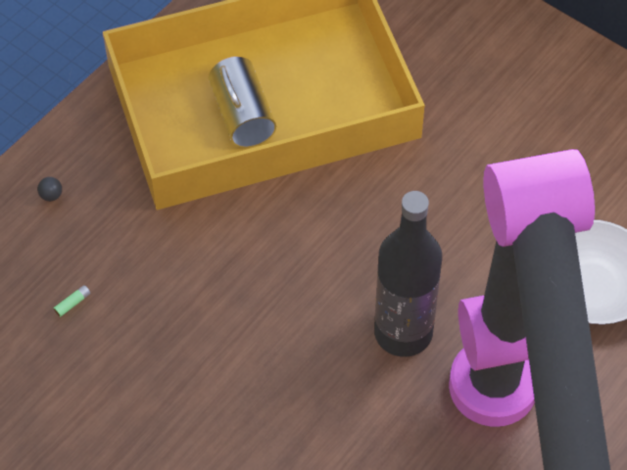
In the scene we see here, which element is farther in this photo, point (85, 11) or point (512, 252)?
point (85, 11)

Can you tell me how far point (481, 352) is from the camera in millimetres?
1872

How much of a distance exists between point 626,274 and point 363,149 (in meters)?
0.394

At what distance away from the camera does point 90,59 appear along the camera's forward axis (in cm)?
330.0

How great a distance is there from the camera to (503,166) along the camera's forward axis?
1.626 metres

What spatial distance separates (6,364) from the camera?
2064 mm

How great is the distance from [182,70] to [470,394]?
25.68 inches

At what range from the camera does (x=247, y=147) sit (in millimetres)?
2237

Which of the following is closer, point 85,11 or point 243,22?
point 243,22

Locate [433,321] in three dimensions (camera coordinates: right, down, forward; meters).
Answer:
(0.150, 0.109, 2.036)

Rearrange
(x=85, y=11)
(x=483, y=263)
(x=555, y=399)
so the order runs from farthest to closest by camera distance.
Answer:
(x=85, y=11)
(x=483, y=263)
(x=555, y=399)

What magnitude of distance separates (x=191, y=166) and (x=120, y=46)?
25.7 centimetres

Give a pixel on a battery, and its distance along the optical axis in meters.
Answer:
(72, 301), 2.098 meters

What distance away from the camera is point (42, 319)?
2.099 m

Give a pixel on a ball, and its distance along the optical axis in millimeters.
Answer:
(49, 189), 2170 millimeters

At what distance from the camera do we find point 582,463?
1.537m

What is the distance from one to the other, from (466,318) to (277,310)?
0.308m

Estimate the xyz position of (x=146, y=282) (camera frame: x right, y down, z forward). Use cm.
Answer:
(-21.9, 6.2, 212.8)

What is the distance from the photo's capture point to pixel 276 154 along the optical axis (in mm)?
2170
